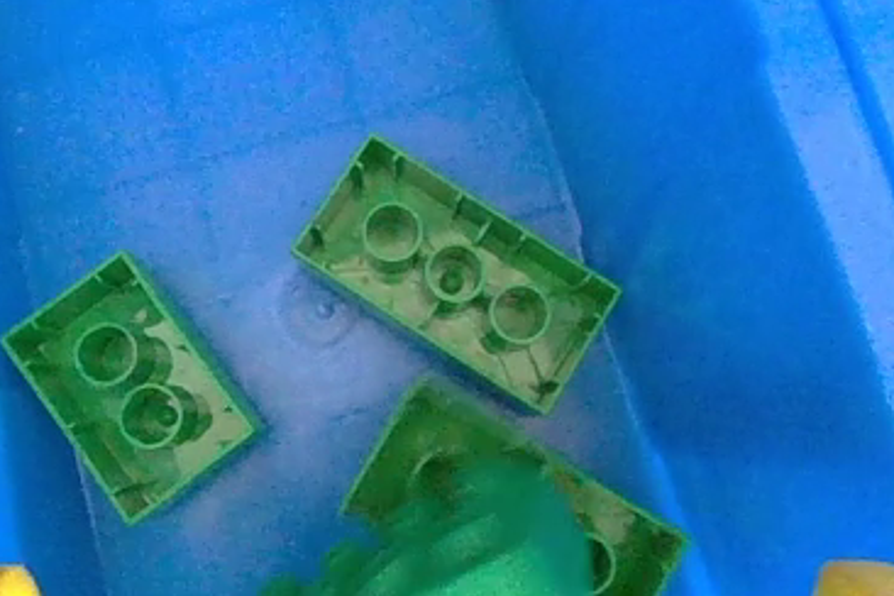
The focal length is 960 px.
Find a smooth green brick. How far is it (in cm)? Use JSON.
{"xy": [443, 436], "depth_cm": 20.0}
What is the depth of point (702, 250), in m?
0.16
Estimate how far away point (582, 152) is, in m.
0.20
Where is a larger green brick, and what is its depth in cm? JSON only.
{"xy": [438, 260], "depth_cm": 19.9}
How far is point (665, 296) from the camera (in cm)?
18.1
